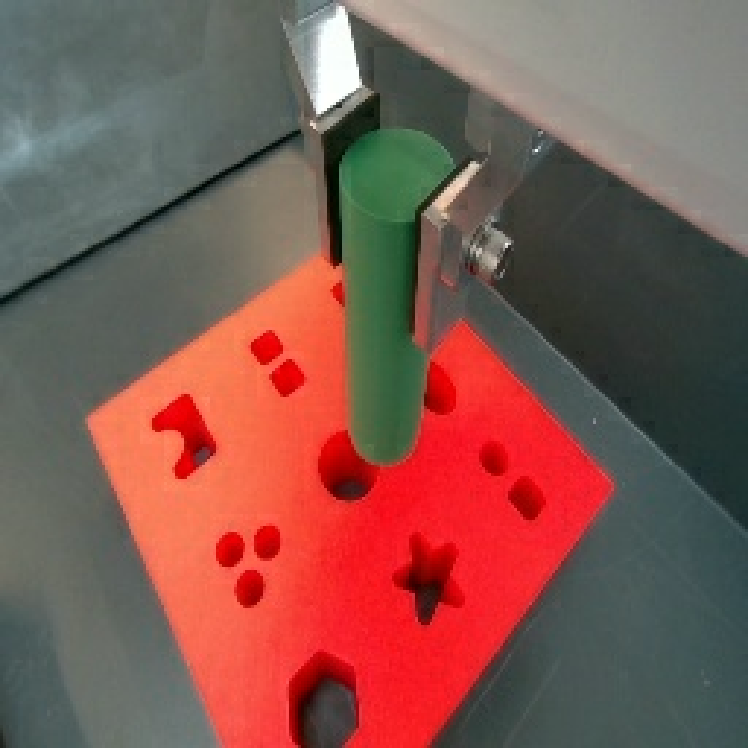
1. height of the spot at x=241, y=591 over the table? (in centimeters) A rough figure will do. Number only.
4
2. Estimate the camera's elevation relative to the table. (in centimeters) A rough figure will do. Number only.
29
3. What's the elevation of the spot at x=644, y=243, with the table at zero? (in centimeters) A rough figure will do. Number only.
8
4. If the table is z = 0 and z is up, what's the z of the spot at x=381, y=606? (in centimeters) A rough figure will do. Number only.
5
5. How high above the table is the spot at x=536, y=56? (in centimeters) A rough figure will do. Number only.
26
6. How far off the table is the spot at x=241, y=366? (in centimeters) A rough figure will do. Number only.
5
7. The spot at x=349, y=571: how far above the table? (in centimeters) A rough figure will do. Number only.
5
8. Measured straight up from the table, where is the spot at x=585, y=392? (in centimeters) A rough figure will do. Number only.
0
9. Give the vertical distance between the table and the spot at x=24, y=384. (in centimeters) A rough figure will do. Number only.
0
